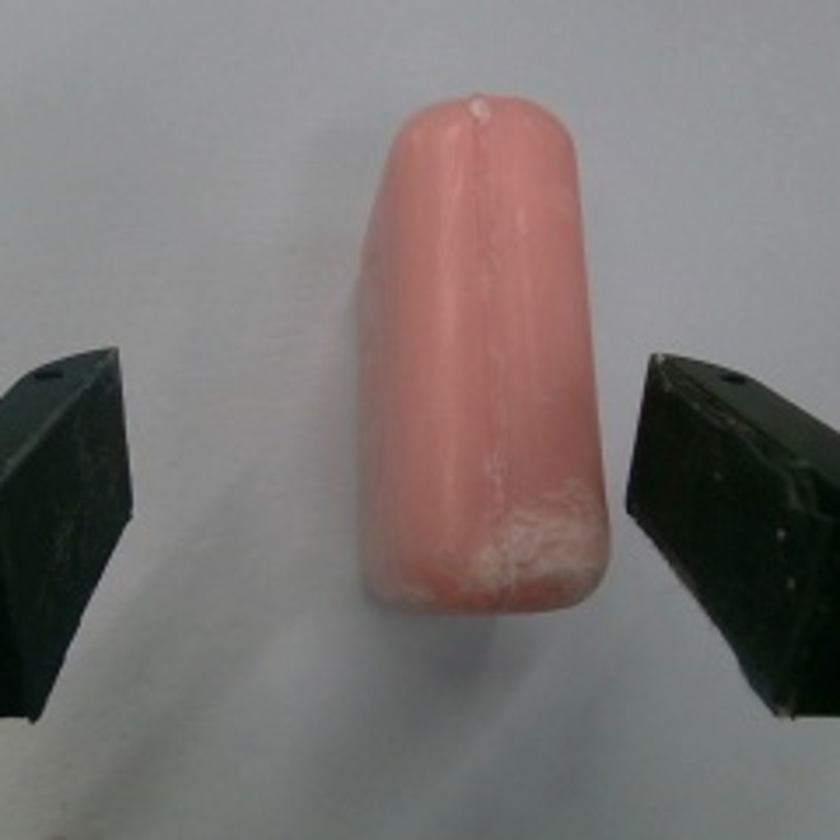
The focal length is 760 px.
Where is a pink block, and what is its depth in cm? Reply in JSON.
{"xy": [484, 484], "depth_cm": 10.0}
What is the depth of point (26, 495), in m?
0.08
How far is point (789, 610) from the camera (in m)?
0.08
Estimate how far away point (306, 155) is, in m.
0.17
